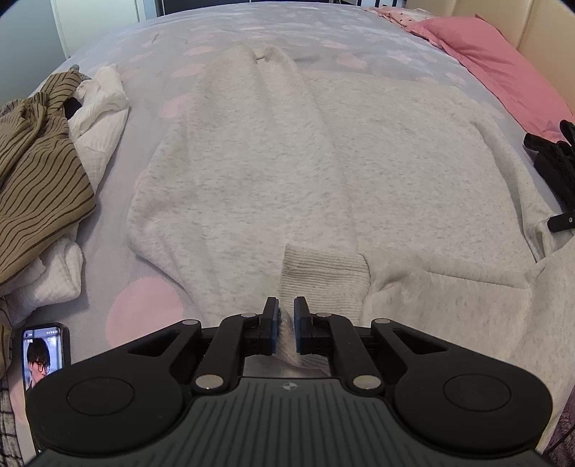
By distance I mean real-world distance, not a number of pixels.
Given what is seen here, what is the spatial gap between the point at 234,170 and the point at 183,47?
550mm

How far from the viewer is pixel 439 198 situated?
25.6 cm

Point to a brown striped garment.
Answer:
[36,162]

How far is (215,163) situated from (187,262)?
110 mm

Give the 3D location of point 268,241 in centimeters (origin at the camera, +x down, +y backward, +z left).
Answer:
(0.1, -21.0, 1.7)

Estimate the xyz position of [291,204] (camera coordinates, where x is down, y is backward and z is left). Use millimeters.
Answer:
(-30, -229, -1)

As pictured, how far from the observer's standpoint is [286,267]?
6.66 inches

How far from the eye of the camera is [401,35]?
2.309ft

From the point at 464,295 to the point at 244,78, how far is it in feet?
1.184

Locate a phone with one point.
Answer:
[41, 356]

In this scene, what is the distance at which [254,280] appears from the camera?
0.615ft

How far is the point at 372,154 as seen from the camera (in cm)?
28.3

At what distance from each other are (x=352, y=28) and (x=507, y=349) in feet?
3.119

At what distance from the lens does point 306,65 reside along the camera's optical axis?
42.7cm

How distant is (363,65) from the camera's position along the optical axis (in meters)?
0.457

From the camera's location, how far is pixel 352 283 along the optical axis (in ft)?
0.535

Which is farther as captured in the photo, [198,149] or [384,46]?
[384,46]

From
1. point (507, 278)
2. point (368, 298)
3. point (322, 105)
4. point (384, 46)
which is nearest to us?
point (368, 298)

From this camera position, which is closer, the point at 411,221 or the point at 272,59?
the point at 411,221

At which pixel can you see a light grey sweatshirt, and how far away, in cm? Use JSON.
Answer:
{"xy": [323, 172], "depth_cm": 24.9}

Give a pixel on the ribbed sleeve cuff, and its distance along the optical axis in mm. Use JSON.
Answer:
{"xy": [323, 284], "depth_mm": 165}

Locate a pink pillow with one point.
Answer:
[496,68]
